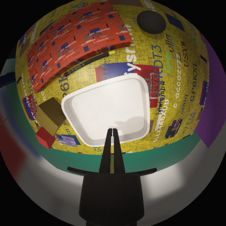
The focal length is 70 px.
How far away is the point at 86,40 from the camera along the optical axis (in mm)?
73

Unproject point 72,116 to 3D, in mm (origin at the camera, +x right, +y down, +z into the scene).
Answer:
(-98, 8, 160)

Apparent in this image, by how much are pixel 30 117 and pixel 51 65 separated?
0.936 ft

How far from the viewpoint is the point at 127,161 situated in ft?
5.480

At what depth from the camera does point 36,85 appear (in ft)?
0.334

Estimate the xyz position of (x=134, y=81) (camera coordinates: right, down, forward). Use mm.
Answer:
(43, -61, 132)

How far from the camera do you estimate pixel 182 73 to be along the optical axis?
11.2cm

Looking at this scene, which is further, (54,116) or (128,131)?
(128,131)

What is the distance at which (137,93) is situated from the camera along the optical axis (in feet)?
0.470

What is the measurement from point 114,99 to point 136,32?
159mm

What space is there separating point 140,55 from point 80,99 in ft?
0.516

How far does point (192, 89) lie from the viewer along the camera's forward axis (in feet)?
0.419

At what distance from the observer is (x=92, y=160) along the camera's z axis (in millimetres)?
1683

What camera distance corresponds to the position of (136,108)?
16.0 centimetres

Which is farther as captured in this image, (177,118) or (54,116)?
(177,118)

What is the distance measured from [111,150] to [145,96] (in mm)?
212

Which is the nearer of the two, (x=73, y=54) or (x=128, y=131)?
(x=73, y=54)
